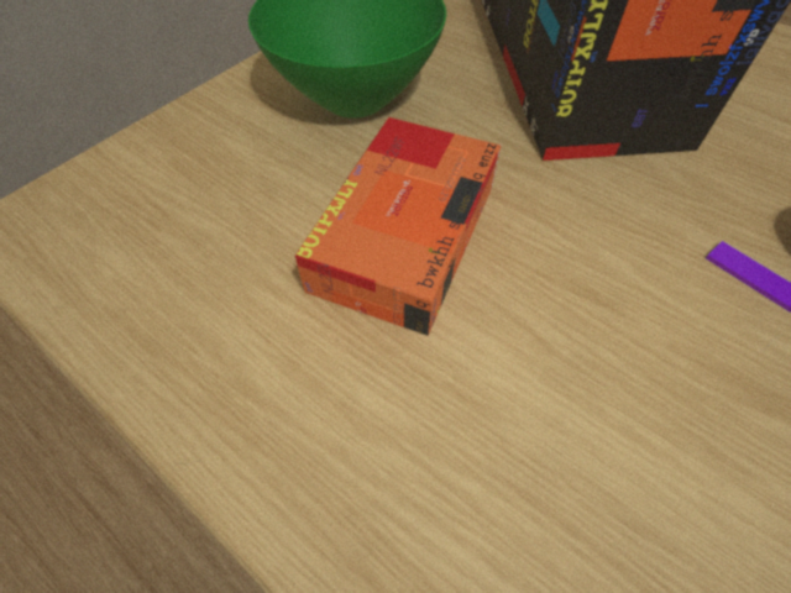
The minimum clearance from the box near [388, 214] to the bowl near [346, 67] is 1.9 centimeters.
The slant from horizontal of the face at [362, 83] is 66°.
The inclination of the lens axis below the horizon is 56°.
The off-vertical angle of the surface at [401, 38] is 35°.
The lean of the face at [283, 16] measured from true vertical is 26°.
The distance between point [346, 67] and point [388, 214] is 9.2 centimeters.
